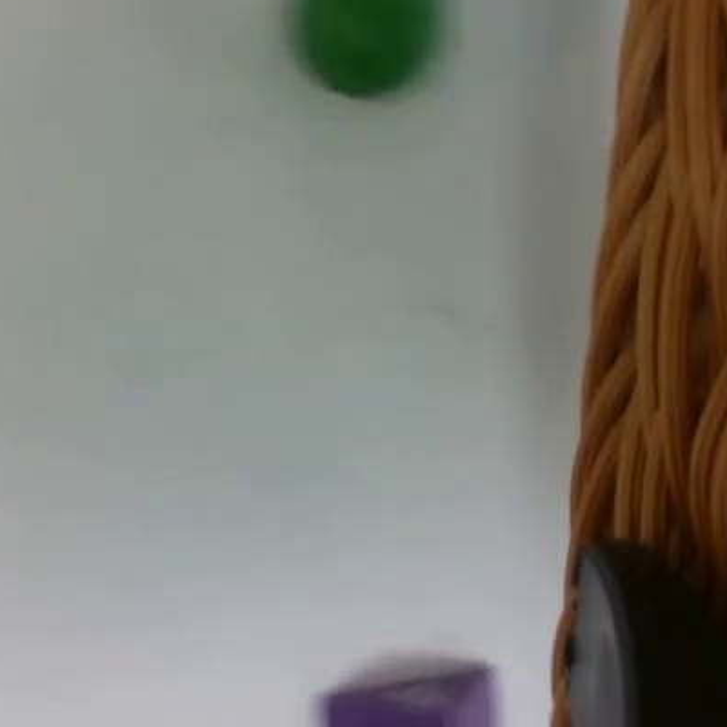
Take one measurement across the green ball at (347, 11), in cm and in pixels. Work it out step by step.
Real size ≈ 4.4 cm
Edges: (295, 11), (438, 11)
Size in pixels = 438 − 295 = 143 px
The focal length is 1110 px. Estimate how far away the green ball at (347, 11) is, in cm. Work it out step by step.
Depth = focal length × real size ÷ size in pixels = 1110 × 4.4 ÷ 143 = 34.2 cm
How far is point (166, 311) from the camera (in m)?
0.312
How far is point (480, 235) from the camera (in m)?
0.338
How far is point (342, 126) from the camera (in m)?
0.325
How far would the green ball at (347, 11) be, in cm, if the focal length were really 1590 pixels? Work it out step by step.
Depth = focal length × real size ÷ size in pixels = 1590 × 4.4 ÷ 143 = 48.9 cm
